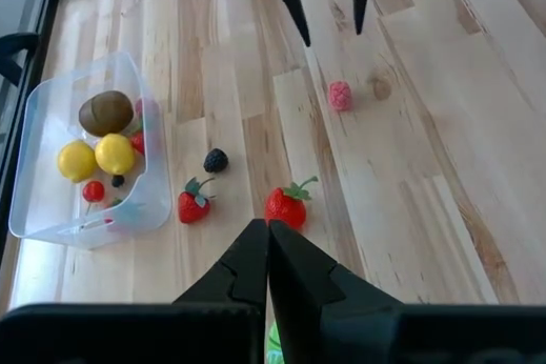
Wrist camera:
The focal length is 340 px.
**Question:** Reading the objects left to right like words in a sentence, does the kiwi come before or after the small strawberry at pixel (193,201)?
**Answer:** before

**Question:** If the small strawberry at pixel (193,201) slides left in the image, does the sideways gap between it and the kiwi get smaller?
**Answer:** yes

